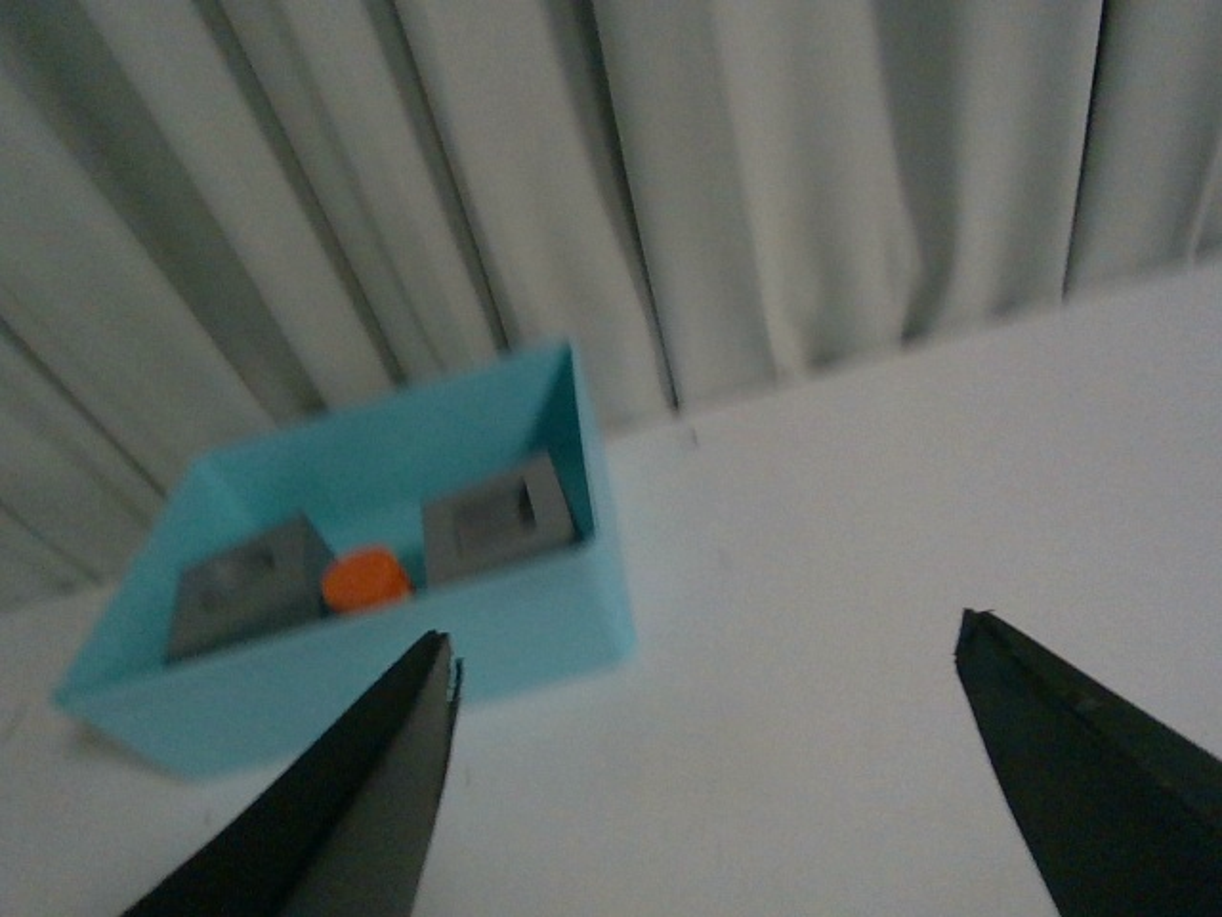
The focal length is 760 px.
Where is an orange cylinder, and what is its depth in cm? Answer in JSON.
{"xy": [361, 577], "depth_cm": 45.1}
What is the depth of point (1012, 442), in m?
0.51
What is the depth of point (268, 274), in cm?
51.6
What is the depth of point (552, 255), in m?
0.54
